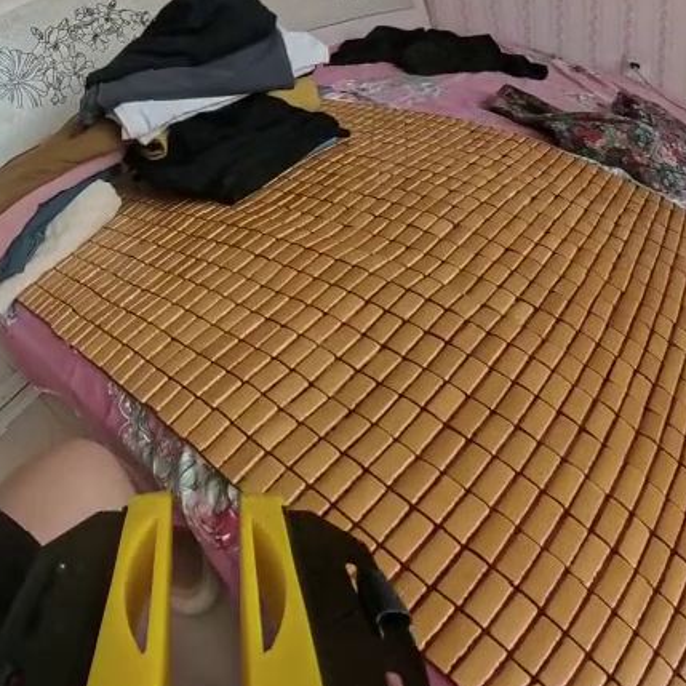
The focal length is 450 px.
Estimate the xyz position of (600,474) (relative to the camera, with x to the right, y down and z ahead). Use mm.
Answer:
(240, 97, 377)

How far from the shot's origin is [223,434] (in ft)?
1.369

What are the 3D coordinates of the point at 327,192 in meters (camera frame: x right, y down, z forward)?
(-0.017, -0.253, 0.769)

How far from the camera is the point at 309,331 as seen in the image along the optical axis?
1.685 ft

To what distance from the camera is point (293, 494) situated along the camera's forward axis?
1.203ft

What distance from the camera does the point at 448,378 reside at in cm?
45.8

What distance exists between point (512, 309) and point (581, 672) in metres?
0.382

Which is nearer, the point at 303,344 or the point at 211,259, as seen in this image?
the point at 303,344

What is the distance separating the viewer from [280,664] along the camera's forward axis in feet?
0.195

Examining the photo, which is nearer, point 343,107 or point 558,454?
point 558,454

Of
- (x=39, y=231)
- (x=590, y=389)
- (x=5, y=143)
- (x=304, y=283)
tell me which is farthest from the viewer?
(x=5, y=143)

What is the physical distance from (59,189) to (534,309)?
29.94 inches

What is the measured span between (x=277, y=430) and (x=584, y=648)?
1.059 feet

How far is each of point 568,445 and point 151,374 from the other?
1.452 ft

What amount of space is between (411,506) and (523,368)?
0.669ft

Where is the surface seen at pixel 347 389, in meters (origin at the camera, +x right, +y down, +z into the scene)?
(0.005, 0.045, 0.450)

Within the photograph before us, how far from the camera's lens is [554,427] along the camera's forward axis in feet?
1.357

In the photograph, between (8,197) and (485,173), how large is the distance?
82.9cm

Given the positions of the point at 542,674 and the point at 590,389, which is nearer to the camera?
the point at 542,674

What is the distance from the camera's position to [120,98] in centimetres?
66.4

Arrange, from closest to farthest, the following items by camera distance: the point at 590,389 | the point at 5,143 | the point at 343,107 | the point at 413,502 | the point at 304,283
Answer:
the point at 413,502
the point at 590,389
the point at 304,283
the point at 5,143
the point at 343,107

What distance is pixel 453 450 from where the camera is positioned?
0.396m

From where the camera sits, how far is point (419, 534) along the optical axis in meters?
0.339
